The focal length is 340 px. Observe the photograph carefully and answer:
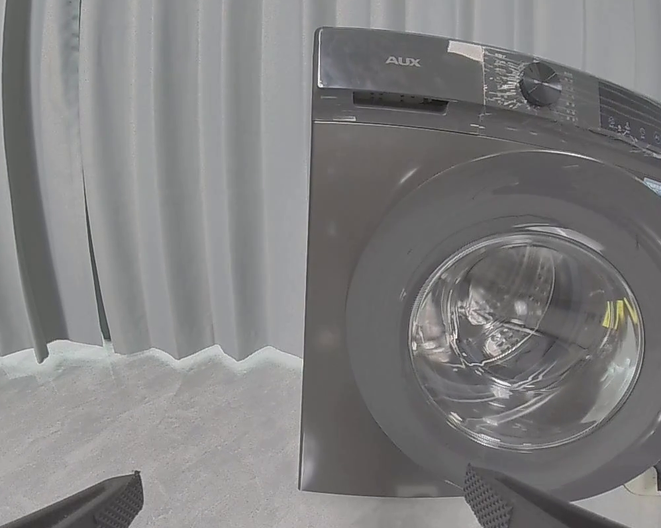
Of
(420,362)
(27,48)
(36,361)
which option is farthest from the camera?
(36,361)

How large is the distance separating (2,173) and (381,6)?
47.73 inches

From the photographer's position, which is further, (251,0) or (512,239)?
(251,0)

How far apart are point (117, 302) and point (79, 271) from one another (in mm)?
171

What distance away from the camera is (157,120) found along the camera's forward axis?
0.893 metres

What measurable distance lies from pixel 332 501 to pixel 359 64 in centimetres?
78.8

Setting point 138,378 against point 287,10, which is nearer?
point 287,10

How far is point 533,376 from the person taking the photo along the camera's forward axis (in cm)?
53.5

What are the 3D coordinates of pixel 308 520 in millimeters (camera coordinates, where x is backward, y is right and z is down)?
(-583, -34, 517)

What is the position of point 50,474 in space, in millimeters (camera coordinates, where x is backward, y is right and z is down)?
(-560, -660, 486)

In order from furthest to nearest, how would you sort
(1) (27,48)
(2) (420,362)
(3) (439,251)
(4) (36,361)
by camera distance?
(4) (36,361), (1) (27,48), (2) (420,362), (3) (439,251)

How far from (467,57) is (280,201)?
68.6cm

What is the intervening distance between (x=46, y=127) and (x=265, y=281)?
873mm

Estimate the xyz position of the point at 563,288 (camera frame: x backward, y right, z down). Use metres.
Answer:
(-0.507, 0.379, 0.032)

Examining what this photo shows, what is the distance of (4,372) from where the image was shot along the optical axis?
867mm

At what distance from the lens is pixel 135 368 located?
101.3cm

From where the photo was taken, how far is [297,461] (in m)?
0.733

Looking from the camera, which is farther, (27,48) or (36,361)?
(36,361)

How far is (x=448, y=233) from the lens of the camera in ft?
1.541

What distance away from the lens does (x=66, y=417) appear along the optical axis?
0.747 m

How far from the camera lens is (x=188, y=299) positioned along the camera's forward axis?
1.075 meters

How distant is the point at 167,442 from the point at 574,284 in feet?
3.075

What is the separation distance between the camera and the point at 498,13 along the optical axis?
2.776 feet
